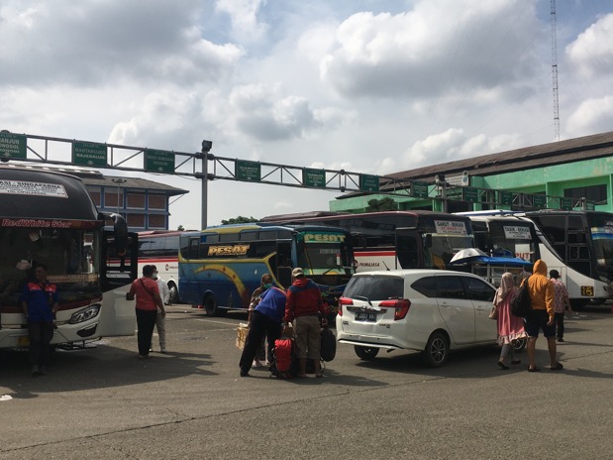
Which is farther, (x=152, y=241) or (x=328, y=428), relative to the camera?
(x=152, y=241)

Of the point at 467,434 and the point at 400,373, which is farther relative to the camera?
the point at 400,373

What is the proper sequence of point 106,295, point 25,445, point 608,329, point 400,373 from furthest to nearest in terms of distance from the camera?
point 608,329 > point 106,295 > point 400,373 > point 25,445

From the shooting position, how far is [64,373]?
11.7 m

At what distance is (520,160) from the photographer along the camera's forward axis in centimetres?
5589

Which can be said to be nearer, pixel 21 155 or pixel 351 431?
pixel 351 431

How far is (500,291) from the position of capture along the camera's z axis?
1157cm

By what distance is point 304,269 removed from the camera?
783 inches

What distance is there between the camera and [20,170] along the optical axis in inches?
485

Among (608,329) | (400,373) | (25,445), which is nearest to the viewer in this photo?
(25,445)

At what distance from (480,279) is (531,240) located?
13.0 m

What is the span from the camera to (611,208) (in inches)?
1841

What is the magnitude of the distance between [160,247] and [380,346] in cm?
2148

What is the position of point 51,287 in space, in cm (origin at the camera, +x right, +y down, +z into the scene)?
(-435, 99, 1147)

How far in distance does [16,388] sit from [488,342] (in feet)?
27.5

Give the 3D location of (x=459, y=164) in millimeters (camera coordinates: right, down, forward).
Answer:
(14172, -6117, 61412)

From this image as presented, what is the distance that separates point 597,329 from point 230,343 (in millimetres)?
10158

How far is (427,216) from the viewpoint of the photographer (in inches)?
868

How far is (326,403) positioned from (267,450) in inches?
93.1

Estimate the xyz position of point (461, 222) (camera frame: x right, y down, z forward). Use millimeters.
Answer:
(5335, -254, 22673)

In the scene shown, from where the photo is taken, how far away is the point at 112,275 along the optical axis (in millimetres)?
13441

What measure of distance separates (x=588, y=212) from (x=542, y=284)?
15.6m

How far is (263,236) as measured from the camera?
2133 centimetres
